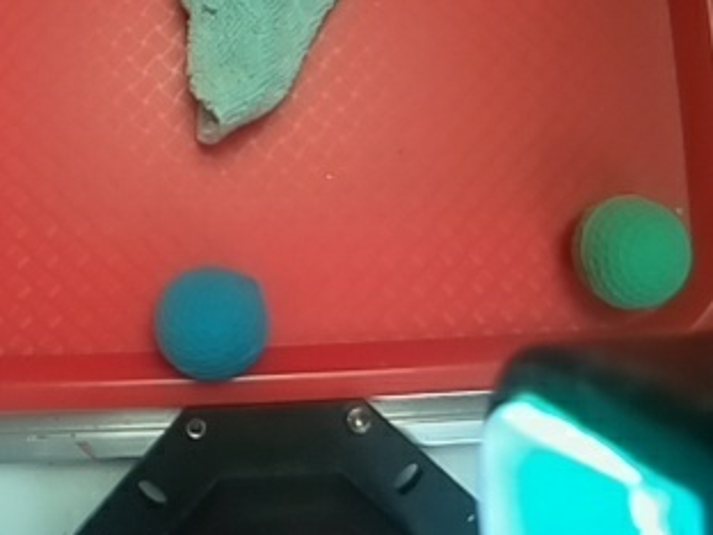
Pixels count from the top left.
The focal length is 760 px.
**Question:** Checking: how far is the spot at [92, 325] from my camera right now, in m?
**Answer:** 0.283 m.

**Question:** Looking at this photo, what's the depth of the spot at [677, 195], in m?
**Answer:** Depth: 0.329 m.

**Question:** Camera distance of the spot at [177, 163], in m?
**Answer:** The camera is 0.289 m from the spot at [177, 163].

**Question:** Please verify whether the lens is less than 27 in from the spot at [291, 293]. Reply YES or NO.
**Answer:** YES

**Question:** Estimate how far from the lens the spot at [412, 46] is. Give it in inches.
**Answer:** 12.1 in, roughly.

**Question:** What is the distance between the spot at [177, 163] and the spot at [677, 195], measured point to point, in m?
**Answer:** Looks like 0.205 m.

